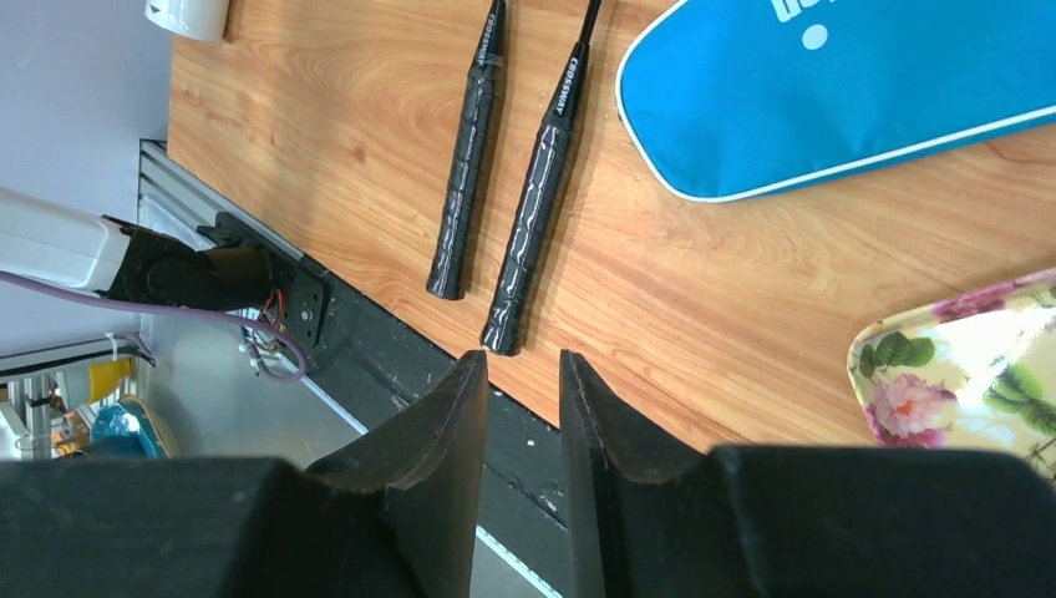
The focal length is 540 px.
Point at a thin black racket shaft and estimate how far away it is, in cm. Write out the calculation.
Position in the image: (556, 140)
Endpoints: (528, 171), (566, 182)
Size in pixels = √((566 − 528)² + (182 − 171)²) = 40 px
Physical size ≈ 2.5 cm
Distance from the camera = focal length × physical size / size in pixels = 540 × 2.5 / 40 = 33.8 cm
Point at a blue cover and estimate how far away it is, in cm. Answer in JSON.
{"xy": [782, 94], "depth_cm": 25.4}
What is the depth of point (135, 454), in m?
0.748
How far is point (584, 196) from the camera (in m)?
0.344
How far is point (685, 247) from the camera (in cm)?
31.3
